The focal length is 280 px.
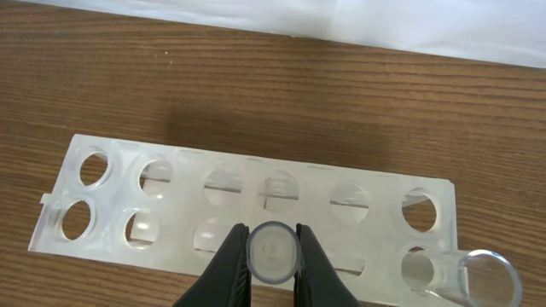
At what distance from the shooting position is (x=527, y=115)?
234mm

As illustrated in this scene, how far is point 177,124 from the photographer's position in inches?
9.27

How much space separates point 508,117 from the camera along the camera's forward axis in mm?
234

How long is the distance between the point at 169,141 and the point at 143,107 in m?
0.041

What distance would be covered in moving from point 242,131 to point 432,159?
0.510 ft

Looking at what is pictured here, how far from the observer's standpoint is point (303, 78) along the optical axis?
9.65 inches

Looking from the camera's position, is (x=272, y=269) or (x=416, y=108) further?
(x=416, y=108)

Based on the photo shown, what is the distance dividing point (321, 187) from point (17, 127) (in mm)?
268

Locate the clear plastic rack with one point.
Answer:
(214, 200)

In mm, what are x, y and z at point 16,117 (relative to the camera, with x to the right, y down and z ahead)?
(-221, -34, 241)

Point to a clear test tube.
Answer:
(273,257)

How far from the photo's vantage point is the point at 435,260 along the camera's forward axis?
115 mm

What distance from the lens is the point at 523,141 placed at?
22.7cm

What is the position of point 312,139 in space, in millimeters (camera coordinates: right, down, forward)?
(33, -14, 227)

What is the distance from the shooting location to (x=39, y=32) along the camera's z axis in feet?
0.880

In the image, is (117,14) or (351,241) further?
(117,14)

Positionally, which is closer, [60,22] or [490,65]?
[490,65]

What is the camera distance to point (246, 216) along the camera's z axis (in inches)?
4.84

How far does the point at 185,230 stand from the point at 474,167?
8.81 inches
